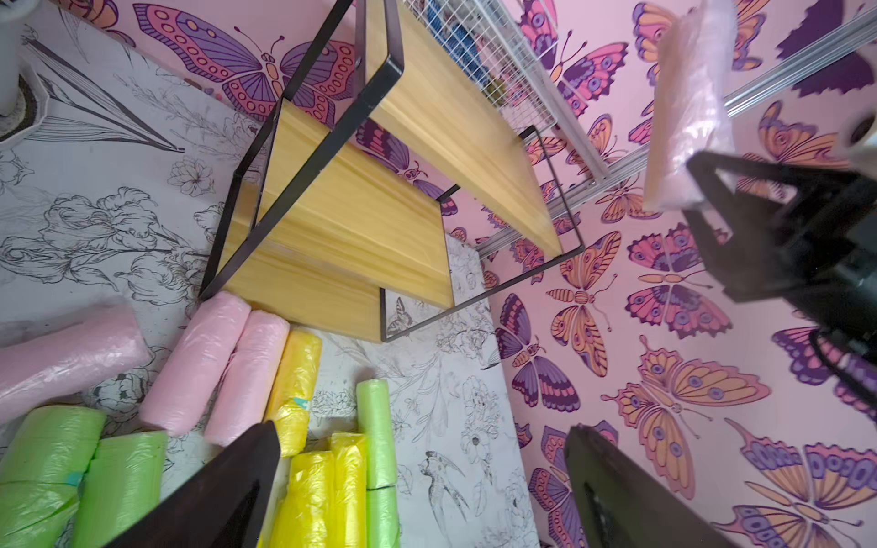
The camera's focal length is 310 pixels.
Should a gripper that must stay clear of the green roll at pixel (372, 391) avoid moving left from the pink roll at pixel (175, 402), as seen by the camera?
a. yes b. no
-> b
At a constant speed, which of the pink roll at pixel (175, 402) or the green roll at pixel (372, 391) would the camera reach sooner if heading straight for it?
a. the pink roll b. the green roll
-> a
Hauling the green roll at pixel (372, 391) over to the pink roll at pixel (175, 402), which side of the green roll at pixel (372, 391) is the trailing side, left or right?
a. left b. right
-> b
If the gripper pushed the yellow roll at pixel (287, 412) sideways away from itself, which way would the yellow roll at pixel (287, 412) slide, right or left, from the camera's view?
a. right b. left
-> b
